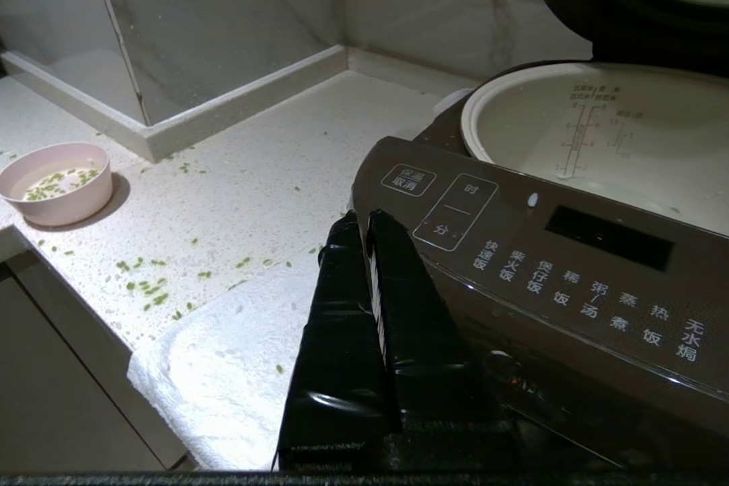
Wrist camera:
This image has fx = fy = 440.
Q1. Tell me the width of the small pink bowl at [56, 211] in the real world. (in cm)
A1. 12.1 centimeters

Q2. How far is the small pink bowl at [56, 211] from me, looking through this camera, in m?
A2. 0.473 meters

